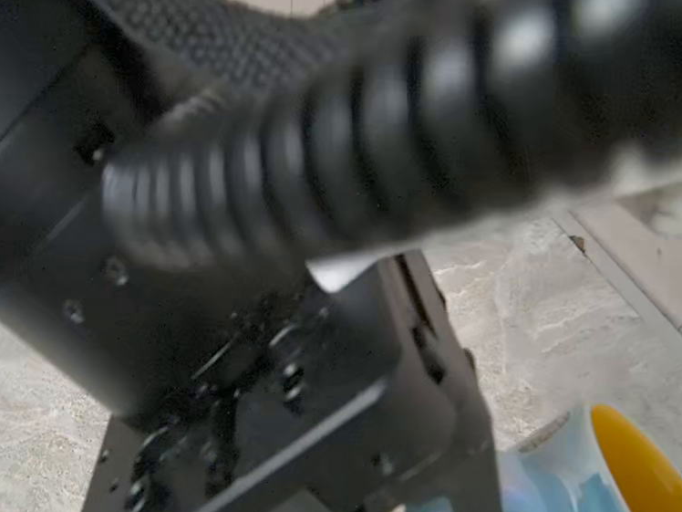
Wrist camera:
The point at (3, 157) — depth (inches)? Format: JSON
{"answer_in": 3.0}
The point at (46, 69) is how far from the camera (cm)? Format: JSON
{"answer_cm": 7.5}
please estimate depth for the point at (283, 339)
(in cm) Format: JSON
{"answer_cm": 9.5}
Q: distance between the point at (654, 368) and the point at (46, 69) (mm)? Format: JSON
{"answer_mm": 534}
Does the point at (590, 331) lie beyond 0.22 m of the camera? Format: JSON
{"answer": true}
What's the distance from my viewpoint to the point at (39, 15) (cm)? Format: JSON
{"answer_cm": 7.4}
